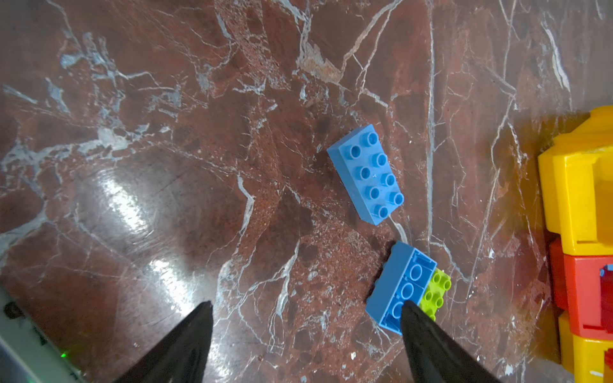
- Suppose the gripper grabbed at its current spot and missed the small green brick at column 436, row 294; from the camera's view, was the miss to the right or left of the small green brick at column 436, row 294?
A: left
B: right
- A
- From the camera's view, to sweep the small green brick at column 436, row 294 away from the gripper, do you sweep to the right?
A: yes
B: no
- A
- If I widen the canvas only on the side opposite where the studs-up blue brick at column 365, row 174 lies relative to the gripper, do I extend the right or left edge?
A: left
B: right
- A
